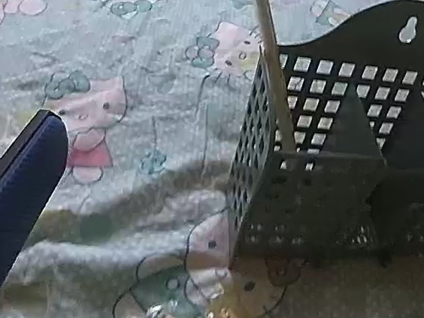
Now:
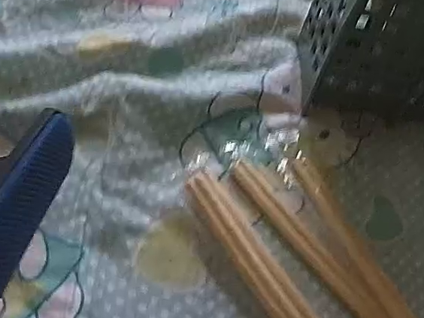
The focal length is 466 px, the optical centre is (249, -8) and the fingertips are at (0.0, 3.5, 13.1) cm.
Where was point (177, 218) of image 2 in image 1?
out of view
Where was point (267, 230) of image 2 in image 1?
out of view
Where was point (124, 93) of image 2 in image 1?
[57, 264]
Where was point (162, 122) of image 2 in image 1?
[94, 288]
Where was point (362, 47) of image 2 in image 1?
[282, 199]
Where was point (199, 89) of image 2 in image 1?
[127, 254]
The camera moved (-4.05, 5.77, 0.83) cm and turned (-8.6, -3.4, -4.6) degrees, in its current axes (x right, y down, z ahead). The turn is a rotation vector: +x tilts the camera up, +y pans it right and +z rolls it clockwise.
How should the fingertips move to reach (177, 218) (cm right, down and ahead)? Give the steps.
Match in image 1: out of view, so can't triangulate
Depth ~ 19.3 cm
Right of the camera ~ -3.3 cm
Down from the camera ~ 10.4 cm
From the fingertips = (right, down, depth) - fingertips = (-3.3, 10.4, 19.3) - (0.0, 3.5, 13.1) = (-3.3, 6.9, 6.2) cm
Between the fingers? no
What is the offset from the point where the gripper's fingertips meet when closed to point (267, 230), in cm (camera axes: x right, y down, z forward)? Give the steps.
Match in image 1: out of view, so can't triangulate
Depth ~ 20.1 cm
Right of the camera ~ 0.9 cm
Down from the camera ~ 11.4 cm
From the fingertips = (right, down, depth) - fingertips = (0.9, 11.4, 20.1) - (0.0, 3.5, 13.1) = (0.9, 7.9, 7.0) cm
Between the fingers? no
